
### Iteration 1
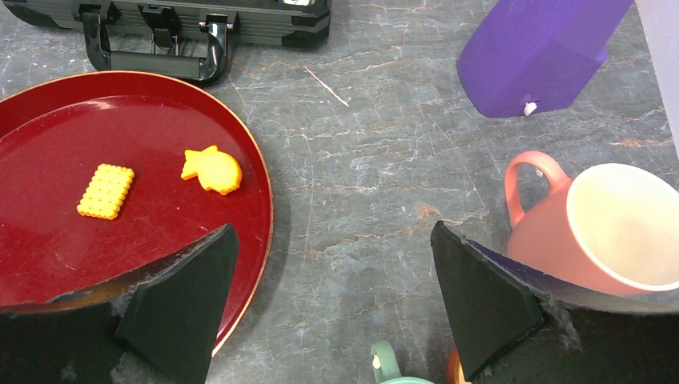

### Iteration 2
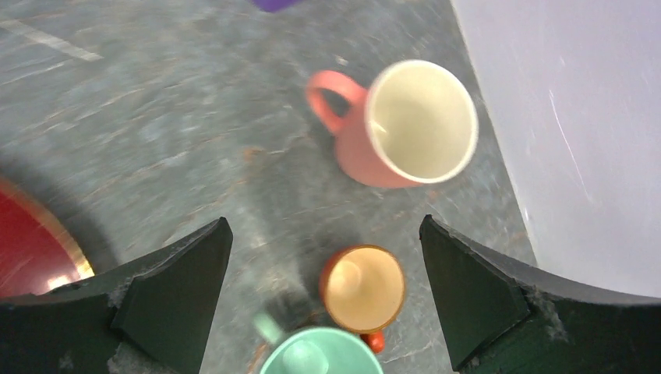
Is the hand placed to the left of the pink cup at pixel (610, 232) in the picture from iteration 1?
yes

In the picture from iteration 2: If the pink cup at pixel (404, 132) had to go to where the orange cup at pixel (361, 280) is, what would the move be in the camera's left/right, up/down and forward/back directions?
3.5cm to the left, then 12.6cm down, then 1.0cm forward

